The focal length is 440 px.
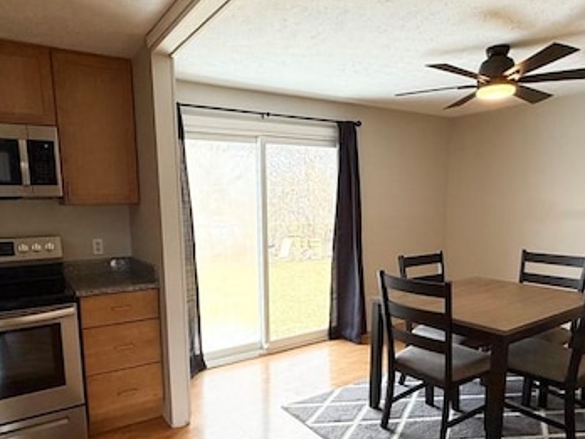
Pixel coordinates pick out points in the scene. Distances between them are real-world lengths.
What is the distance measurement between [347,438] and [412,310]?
868 mm

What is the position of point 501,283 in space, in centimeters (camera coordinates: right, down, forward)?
(148, 47, 311)

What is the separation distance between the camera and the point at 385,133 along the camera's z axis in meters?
4.57

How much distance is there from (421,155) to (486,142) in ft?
2.19

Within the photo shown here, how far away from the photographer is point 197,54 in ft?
9.25

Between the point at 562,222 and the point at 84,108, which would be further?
the point at 562,222

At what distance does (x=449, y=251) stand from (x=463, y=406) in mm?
2555

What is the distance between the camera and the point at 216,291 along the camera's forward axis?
3.62m

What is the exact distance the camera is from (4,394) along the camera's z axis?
7.05 ft

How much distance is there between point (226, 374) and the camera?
342 cm

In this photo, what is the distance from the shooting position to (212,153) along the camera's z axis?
356cm

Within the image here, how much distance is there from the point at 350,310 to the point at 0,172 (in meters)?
3.09

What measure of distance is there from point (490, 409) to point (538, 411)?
3.03 feet

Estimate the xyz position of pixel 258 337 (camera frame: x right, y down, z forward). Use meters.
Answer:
(-0.32, 1.09, 3.87)

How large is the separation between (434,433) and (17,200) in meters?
2.93

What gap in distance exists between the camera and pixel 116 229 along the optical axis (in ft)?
10.1

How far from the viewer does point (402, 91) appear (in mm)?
3834

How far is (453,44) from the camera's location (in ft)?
8.92

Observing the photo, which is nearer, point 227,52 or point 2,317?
point 2,317

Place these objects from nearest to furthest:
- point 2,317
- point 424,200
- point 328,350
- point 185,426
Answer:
point 2,317 → point 185,426 → point 328,350 → point 424,200

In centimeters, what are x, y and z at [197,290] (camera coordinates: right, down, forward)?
(-76, 58, 339)

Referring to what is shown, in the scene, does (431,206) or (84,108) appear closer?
(84,108)

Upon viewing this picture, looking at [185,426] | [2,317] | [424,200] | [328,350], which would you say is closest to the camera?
[2,317]
